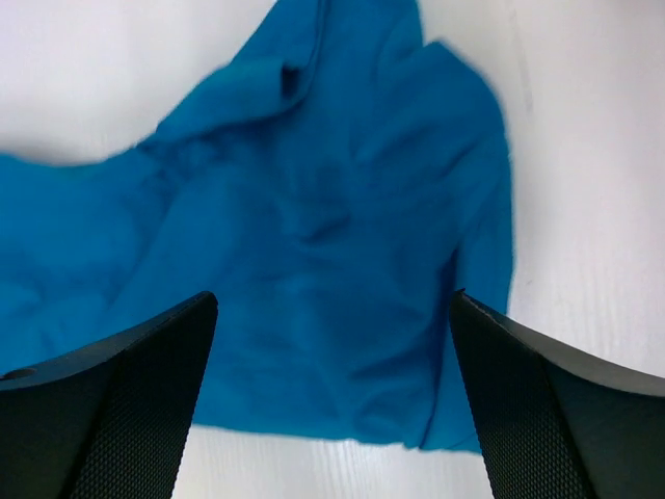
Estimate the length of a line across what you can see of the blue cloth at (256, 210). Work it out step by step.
Real size: about 22.5 cm
Edges: (256, 32), (256, 431)
Size in pixels = 431 - 32 = 399 px
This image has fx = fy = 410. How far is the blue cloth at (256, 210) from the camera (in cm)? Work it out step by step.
Depth = focal length * real size / size in pixels = 410 * 22.5 / 399 = 23.1 cm
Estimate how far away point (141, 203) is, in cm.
23.4
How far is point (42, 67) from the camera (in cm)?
24.9
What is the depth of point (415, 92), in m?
0.215
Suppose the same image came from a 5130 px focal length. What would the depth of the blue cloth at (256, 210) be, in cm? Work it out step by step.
Depth = focal length * real size / size in pixels = 5130 * 22.5 / 399 = 289.3 cm
